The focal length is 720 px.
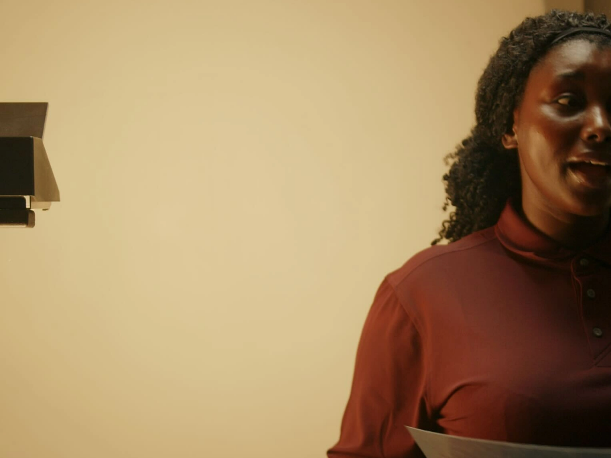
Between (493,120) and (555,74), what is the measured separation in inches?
5.3

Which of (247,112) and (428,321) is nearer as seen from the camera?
(428,321)

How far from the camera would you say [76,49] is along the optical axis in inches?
59.3

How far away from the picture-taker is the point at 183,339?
5.04 ft

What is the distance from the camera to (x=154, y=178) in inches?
59.8

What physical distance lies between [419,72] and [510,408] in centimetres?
83

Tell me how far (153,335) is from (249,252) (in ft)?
0.88

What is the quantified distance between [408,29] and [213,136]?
475 mm

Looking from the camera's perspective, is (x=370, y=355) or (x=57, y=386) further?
(x=57, y=386)

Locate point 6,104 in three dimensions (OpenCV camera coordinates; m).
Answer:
(-0.42, -0.17, 1.02)

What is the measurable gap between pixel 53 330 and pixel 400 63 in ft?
3.03

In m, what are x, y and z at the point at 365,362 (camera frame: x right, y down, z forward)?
(0.09, 0.20, 1.08)

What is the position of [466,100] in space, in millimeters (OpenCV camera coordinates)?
(346, -277, 1551)

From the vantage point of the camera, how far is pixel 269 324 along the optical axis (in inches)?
60.8

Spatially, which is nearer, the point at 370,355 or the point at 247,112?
the point at 370,355

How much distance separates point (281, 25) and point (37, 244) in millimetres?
685

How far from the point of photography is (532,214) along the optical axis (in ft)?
3.53

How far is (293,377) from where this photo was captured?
1.55m

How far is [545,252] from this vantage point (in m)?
1.05

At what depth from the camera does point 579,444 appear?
938 mm

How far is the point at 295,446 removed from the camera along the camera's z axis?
1.55m
